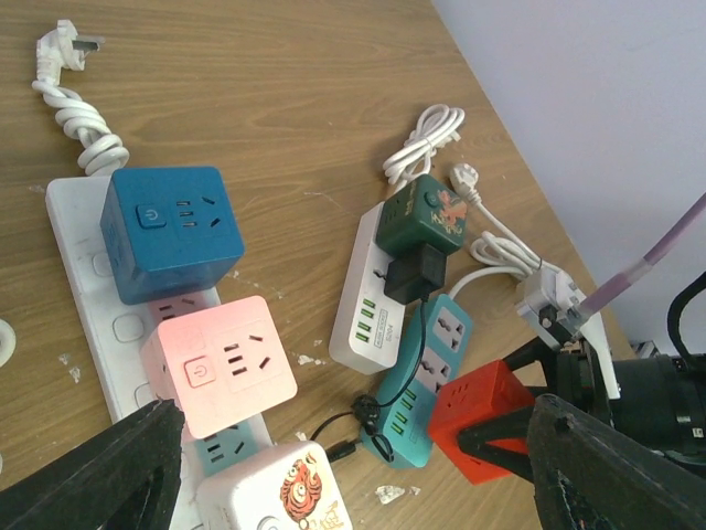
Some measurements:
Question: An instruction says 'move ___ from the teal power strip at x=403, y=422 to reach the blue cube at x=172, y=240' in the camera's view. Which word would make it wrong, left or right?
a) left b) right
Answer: b)

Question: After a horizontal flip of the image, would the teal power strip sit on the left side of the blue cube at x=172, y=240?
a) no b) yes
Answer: b)

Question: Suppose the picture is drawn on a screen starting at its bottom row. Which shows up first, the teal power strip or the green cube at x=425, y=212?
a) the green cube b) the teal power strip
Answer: b)

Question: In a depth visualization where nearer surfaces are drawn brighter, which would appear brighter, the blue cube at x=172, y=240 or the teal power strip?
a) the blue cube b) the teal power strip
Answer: a)

